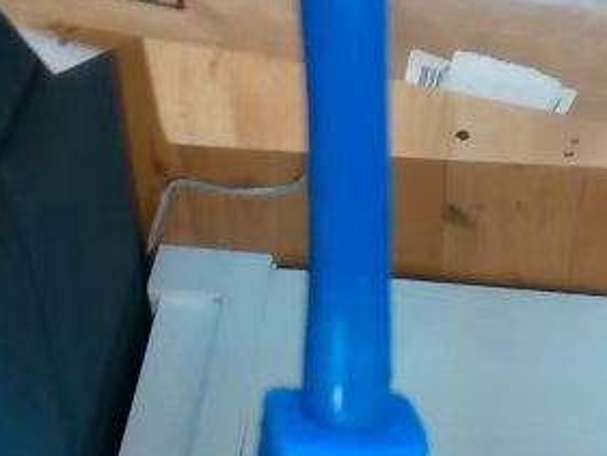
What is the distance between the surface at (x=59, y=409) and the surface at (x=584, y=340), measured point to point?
72.1 centimetres

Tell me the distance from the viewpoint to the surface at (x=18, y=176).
124.2 centimetres

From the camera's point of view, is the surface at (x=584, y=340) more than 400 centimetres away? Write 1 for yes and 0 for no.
0

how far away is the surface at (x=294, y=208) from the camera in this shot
180.5 centimetres

